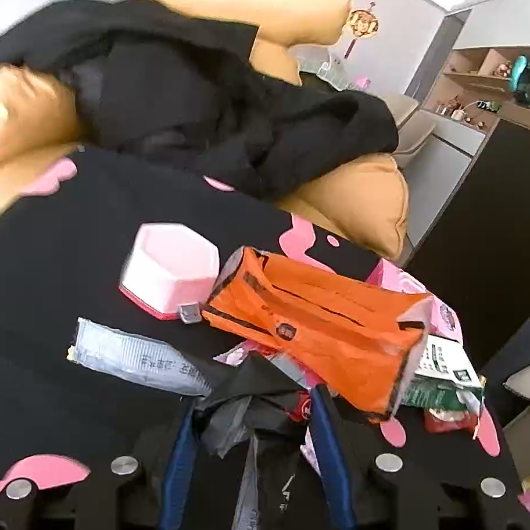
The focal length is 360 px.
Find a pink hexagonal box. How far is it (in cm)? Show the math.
Location: (172, 267)
Edges: (129, 254), (213, 289)
Apparent span = √((213 − 129)² + (289 − 254)²) = 91 px
Physical span ≈ 5.9 cm
Depth = focal length × physical span / apparent span = 360 × 5.9 / 91 = 23.3 cm
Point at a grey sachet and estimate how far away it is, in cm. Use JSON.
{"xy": [135, 357], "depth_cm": 11.7}
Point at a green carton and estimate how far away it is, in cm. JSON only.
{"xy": [443, 378], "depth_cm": 24.5}
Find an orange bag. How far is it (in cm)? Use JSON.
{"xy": [315, 325], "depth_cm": 20.0}
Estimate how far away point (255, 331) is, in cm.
21.2
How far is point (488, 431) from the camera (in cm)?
30.7
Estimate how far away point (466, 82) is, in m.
2.254
